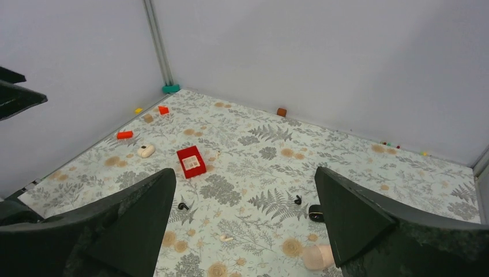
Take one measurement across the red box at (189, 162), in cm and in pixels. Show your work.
True size ≈ 6.6 cm
Opposite edges: (181, 165), (201, 158)
Size in pixels = √((201 - 181)² + (165 - 158)²) = 21 px
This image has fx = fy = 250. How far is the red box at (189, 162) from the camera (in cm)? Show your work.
Distance = focal length · true size / size in pixels = 250 · 6.6 / 21 = 78.6 cm
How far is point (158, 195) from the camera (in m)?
0.120
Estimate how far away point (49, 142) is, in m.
0.816
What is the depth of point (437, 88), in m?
0.667
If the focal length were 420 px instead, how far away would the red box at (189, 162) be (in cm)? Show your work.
Distance = focal length · true size / size in pixels = 420 · 6.6 / 21 = 132.0 cm
